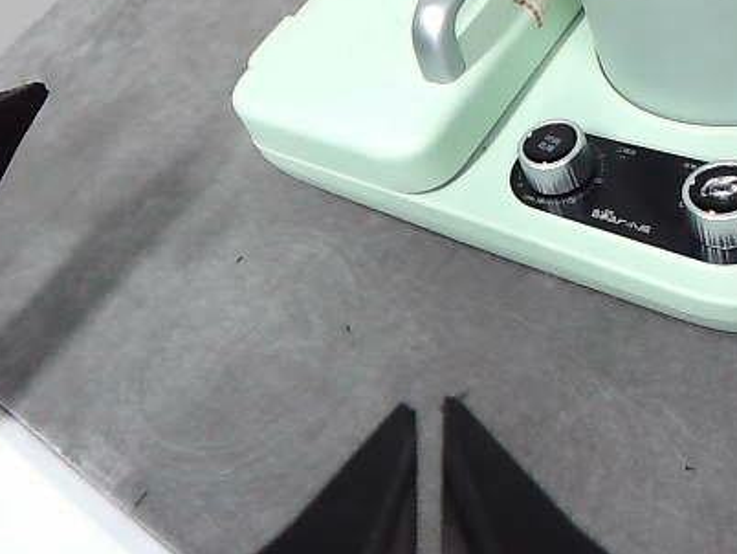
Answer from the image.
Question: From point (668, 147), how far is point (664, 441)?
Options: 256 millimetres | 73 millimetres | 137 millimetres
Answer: 137 millimetres

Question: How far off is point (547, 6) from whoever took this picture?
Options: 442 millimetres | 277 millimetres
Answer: 442 millimetres

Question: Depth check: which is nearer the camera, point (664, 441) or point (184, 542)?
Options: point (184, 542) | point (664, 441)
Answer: point (664, 441)

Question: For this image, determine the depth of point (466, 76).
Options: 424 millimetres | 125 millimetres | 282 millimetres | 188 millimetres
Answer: 424 millimetres

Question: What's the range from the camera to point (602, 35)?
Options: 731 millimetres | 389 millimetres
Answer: 389 millimetres

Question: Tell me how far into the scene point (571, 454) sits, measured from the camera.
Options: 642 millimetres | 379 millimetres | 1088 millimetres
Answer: 379 millimetres

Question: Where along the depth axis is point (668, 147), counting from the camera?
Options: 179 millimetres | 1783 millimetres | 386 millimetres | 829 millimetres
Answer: 386 millimetres

